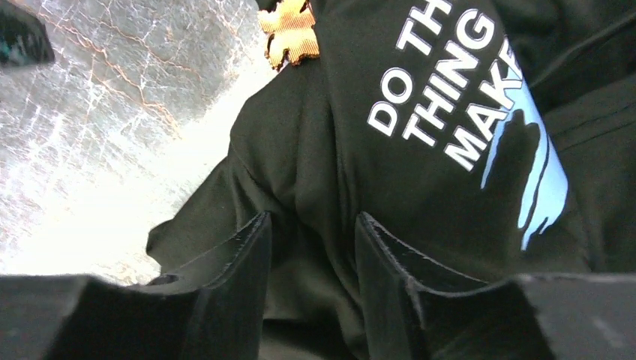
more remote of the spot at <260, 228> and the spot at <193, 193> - the spot at <193, 193>
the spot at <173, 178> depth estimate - 17.4 cm
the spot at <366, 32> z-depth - 11.6 cm
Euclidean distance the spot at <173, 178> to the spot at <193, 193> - 1.7 cm
